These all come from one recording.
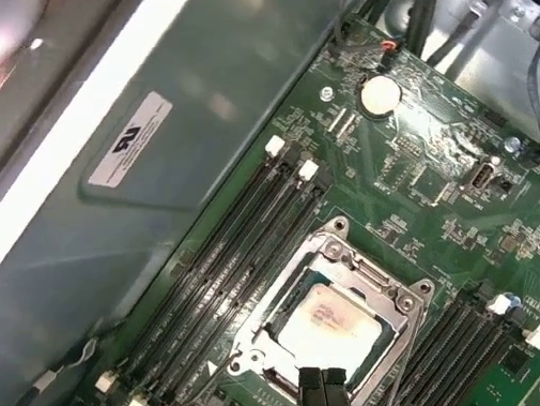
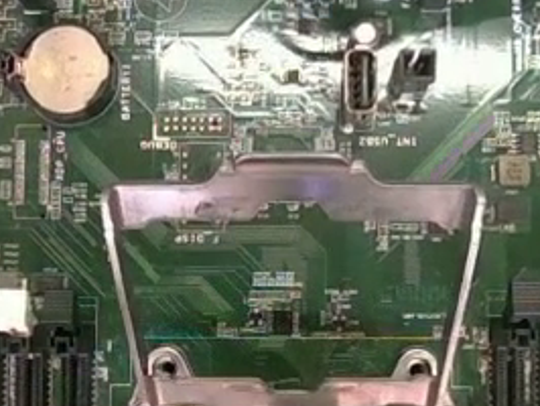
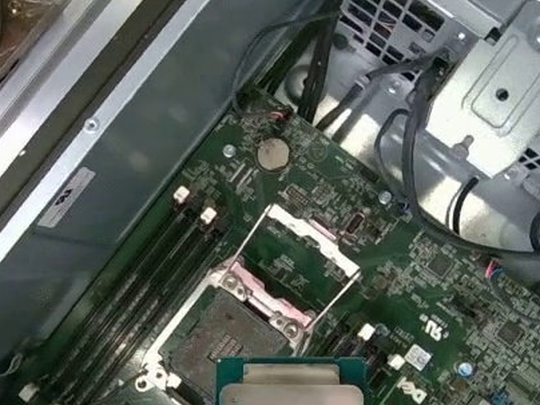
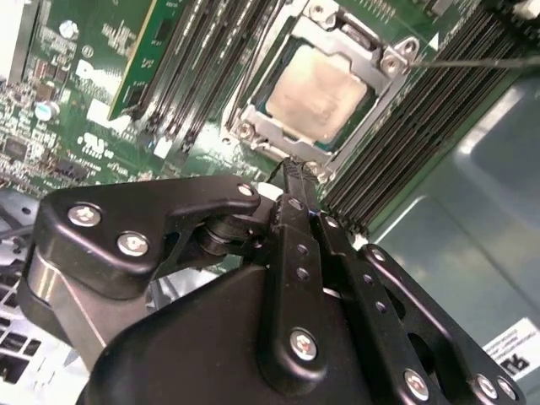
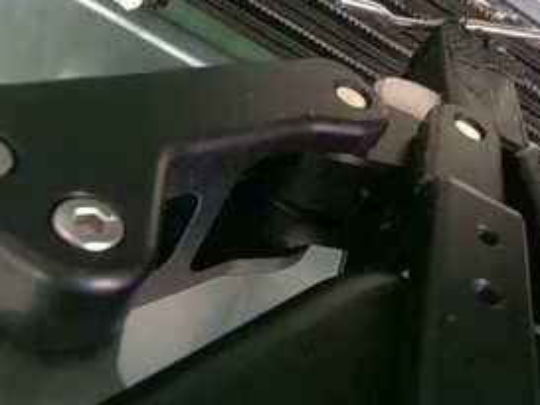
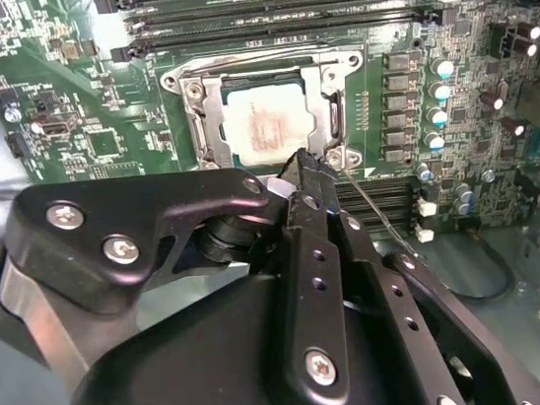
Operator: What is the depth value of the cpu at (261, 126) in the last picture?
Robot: 0.205 m.
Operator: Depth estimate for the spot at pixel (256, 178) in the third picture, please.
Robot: 0.332 m.
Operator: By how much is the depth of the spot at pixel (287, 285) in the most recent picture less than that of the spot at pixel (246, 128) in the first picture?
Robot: 0.131 m.
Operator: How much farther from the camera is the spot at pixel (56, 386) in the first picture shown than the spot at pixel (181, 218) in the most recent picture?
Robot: 0.113 m.
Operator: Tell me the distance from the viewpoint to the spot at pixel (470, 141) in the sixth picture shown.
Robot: 0.219 m.
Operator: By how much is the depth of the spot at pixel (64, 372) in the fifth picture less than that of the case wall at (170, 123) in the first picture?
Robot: 0.062 m.
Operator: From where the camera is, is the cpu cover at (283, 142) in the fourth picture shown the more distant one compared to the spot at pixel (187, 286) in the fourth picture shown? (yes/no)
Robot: No.
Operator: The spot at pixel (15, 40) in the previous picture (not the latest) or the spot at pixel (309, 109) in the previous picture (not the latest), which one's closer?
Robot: The spot at pixel (309, 109) in the previous picture (not the latest).
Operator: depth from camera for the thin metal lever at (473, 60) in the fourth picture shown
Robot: 0.172 m.
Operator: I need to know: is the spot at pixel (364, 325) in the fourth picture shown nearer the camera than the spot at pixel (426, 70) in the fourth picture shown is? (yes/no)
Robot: Yes.
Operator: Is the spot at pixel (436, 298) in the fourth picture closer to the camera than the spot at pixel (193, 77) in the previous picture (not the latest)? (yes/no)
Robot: No.
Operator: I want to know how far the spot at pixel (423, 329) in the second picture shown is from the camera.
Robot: 0.176 m.
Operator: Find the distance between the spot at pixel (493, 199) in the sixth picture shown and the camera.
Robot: 0.241 m.
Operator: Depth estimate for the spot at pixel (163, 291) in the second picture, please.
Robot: 0.179 m.
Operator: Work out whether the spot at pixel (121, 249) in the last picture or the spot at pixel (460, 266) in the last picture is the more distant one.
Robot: The spot at pixel (460, 266) in the last picture.
